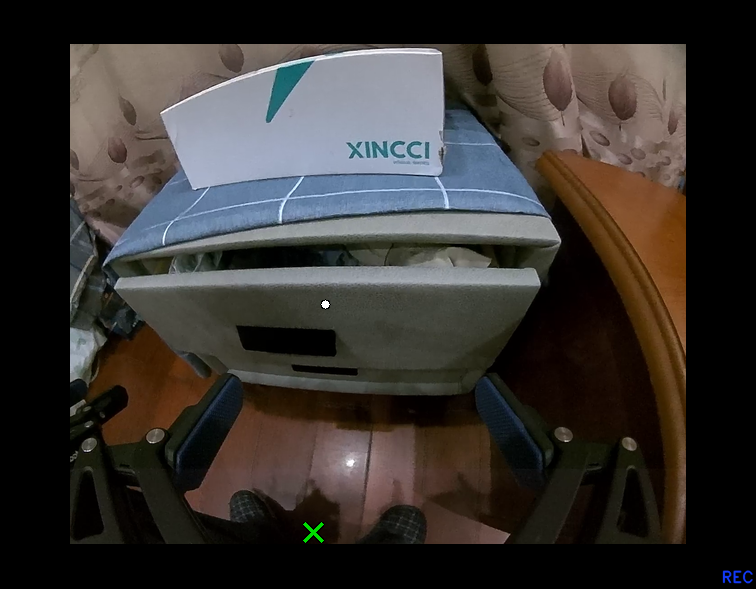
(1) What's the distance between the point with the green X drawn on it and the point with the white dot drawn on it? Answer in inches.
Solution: 19.7 inches.
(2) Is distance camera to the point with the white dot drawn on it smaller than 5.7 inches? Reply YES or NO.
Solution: NO.
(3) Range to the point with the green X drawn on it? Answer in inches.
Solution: 15.2 inches.
